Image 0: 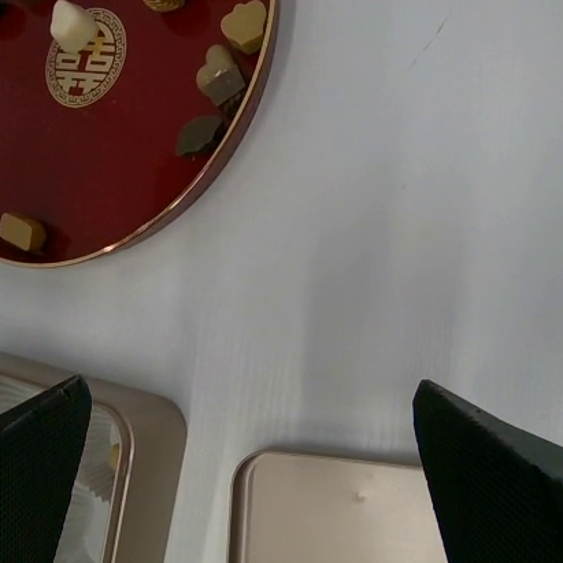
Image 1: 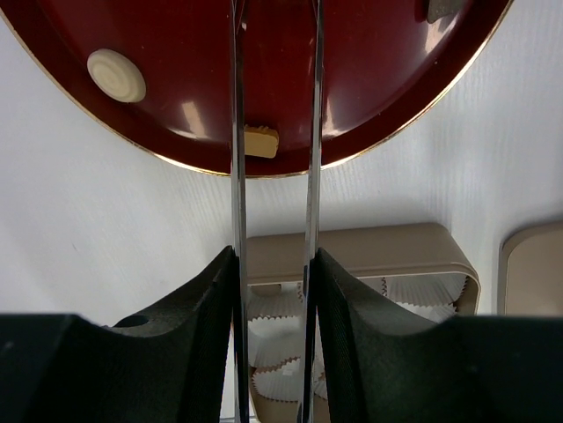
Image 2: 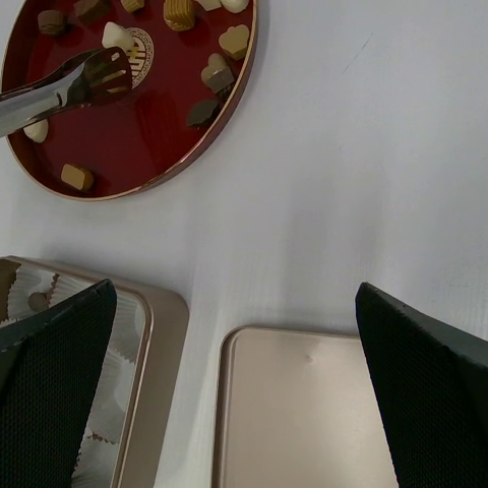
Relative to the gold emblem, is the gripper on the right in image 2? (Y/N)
Y

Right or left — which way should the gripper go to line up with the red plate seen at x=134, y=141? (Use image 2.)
left

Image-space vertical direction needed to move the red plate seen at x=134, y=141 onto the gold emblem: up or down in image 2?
up

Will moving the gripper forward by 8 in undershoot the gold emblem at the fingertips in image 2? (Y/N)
Y

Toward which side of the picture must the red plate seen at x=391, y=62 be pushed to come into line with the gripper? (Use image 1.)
left

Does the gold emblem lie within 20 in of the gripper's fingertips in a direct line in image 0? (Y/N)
Y

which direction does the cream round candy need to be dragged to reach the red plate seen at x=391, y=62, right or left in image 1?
right

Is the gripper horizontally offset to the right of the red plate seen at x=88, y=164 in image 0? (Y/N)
Y

